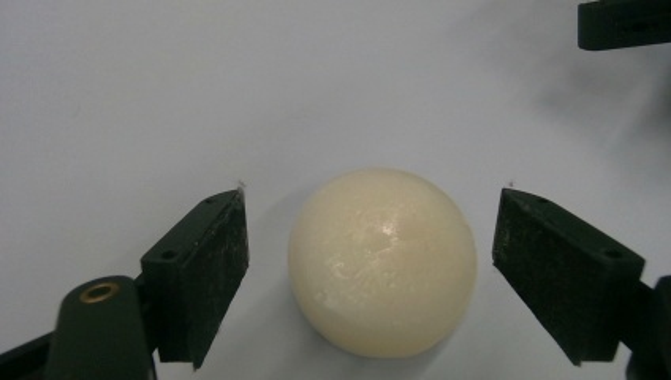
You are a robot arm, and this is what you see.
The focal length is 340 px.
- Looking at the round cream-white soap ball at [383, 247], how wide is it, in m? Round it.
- 0.06 meters
